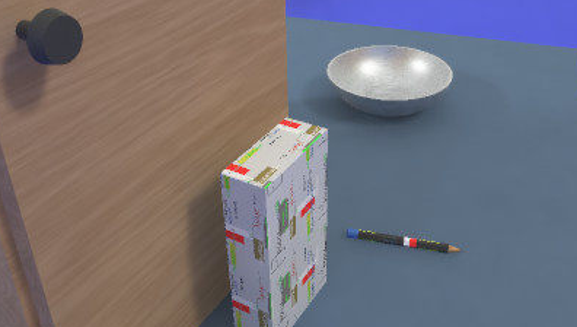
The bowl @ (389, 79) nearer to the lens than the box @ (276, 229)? no
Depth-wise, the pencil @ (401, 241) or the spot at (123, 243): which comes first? The closer one is the spot at (123, 243).
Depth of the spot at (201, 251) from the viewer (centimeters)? 52.3cm from the camera.
